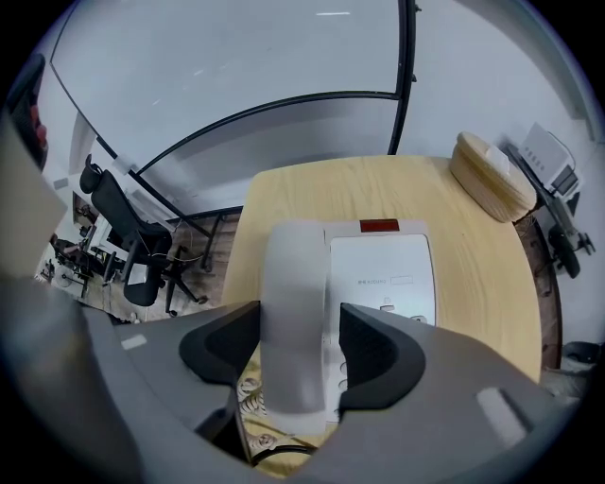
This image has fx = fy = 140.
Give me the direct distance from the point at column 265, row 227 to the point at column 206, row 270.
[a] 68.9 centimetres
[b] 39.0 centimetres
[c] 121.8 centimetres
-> c
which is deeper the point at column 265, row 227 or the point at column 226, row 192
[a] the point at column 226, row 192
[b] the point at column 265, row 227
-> a
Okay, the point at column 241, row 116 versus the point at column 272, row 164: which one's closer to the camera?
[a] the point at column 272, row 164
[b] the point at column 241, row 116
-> b
